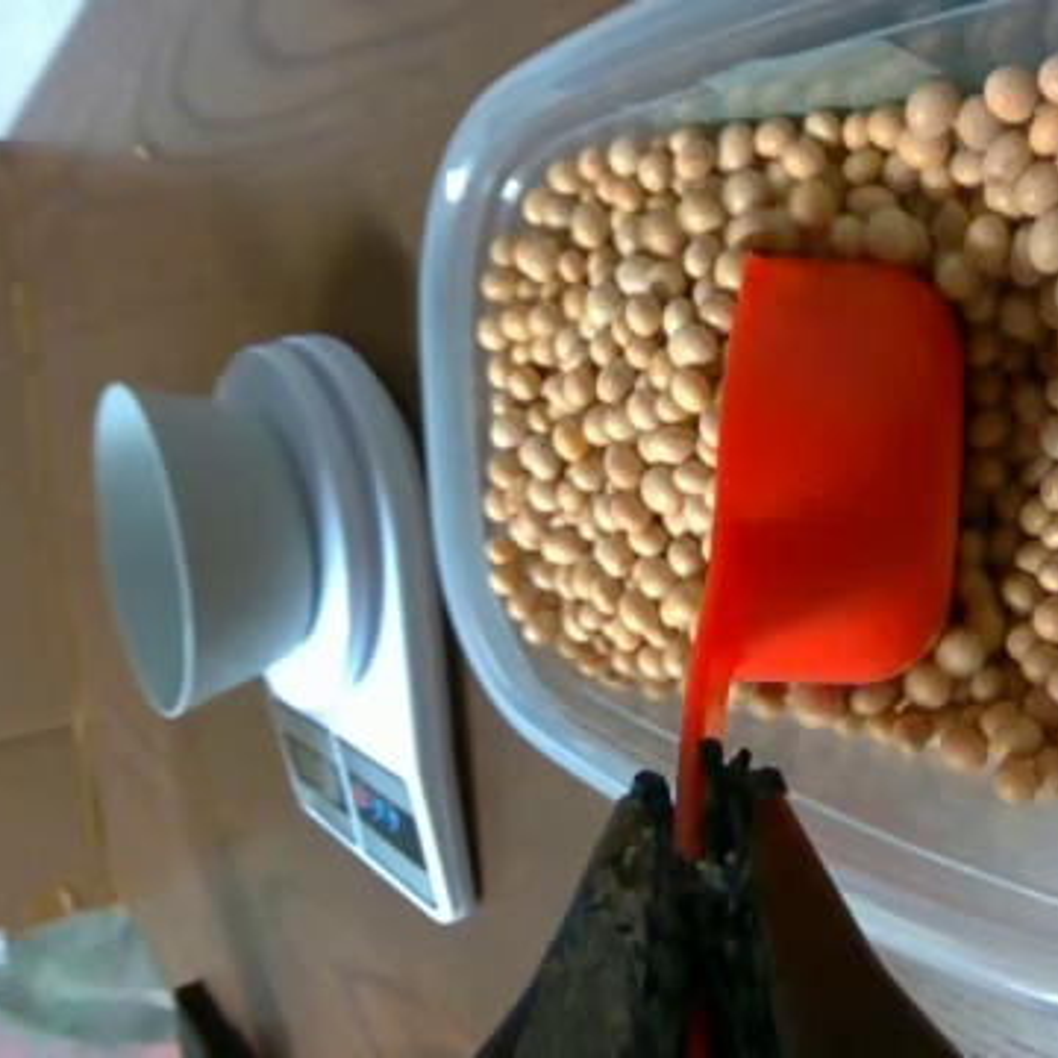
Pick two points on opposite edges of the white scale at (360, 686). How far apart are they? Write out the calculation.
Physical span: about 22.0 cm
Opposite edges: (302, 335), (397, 889)
Apparent span = sqrt((397 - 302)^2 + (889 - 335)^2) = 562 px
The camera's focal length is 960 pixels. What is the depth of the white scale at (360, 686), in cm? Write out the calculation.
Depth = focal length * physical span / apparent span = 960 * 22.0 / 562 = 37.6 cm
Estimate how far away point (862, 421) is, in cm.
11.9
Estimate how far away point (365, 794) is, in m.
0.385
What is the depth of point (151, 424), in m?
0.303
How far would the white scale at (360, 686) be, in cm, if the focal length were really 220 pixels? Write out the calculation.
Depth = focal length * physical span / apparent span = 220 * 22.0 / 562 = 8.6 cm
